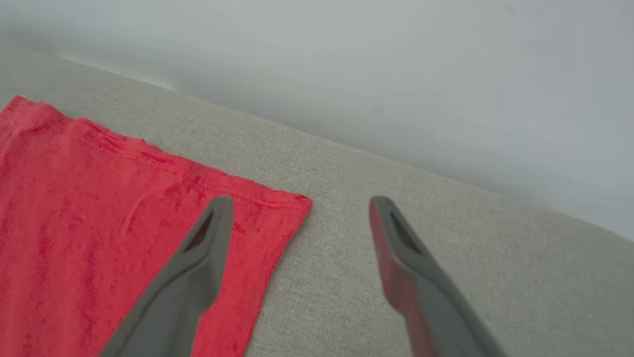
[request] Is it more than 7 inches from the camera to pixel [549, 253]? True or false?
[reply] True.
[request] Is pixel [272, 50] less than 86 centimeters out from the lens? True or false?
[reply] True.
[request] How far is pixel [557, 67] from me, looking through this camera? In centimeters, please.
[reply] 39.6 centimeters.
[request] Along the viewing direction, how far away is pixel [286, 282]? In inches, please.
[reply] 10.7 inches.
